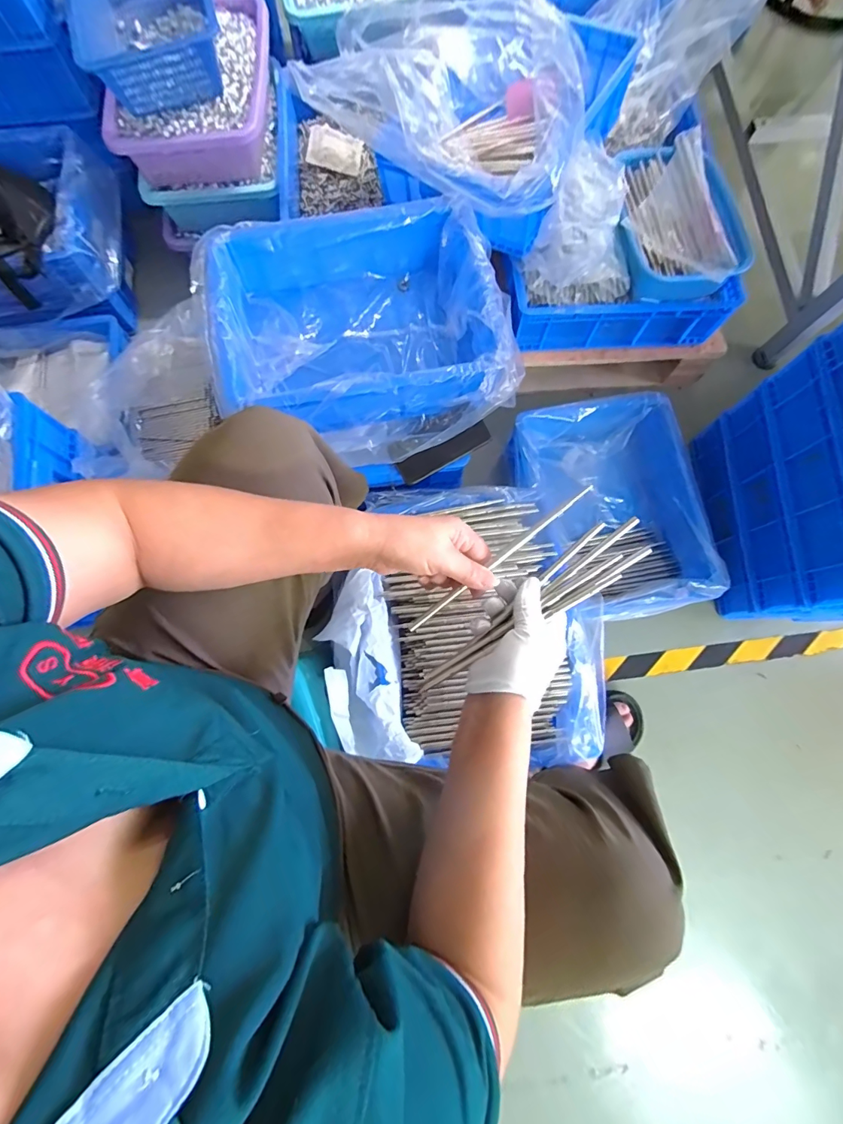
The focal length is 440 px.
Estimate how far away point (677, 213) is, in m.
0.73
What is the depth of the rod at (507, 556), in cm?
40.7
